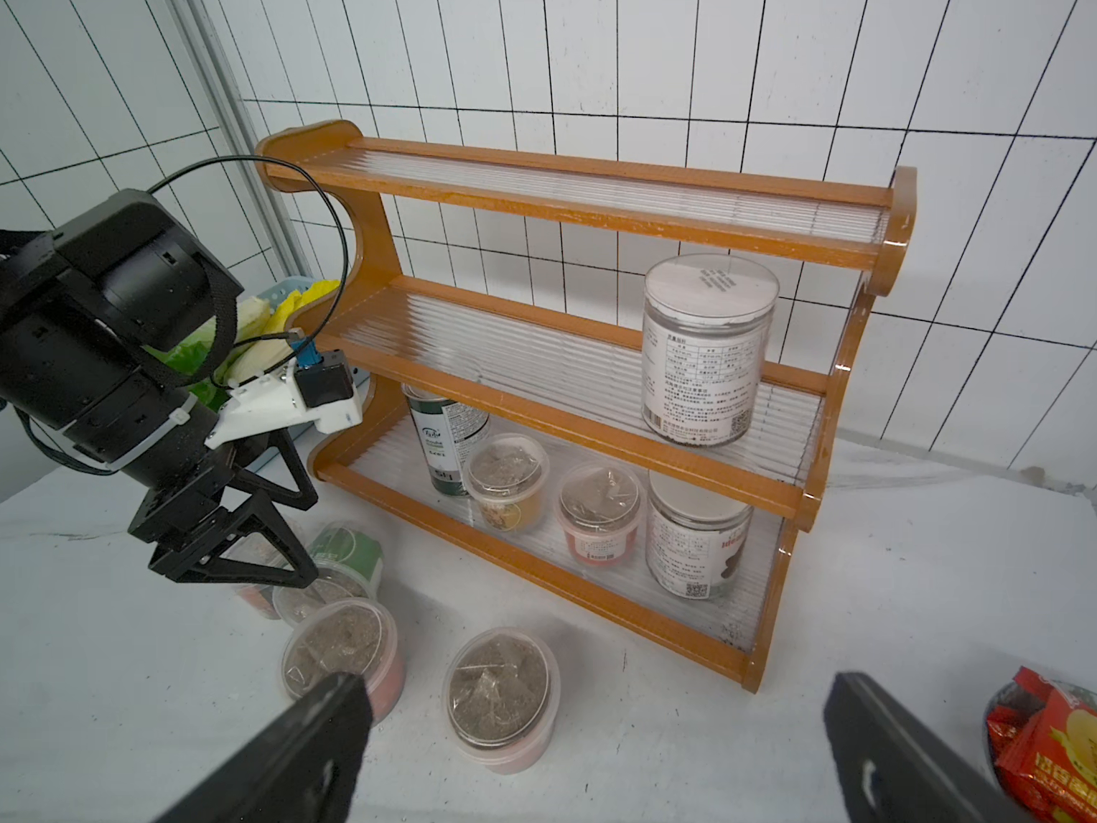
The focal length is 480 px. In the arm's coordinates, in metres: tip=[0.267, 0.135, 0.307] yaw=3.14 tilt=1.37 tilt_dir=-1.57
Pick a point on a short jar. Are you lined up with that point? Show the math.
Short jar: pixel (709, 295)
Where the gripper would land if lowered straight down: below the image
Gap right in the image ≈ 0.066 m
Gap up in the image ≈ 0.235 m
Image right, in the arm's axes = (cos(yaw), sin(yaw)) = (cos(3.14), sin(3.14)) = (-1.000, 0.002)
Image up, in the arm's axes = (-sin(yaw), cos(yaw)) = (-0.002, -1.000)
Move = gap right × image right + gap up × image up = 0.066 × (-1.000, 0.002) + 0.235 × (-0.002, -1.000) = (-0.066, -0.235) m
New position = tip + move = (0.267, 0.135) + (-0.066, -0.235) = (0.201, -0.100) m
Length of the move = √((-0.066)² + (-0.235)²) = 0.244 m
Lined up (within 0.02 m)? 0.244 ≥ 0.02, so no
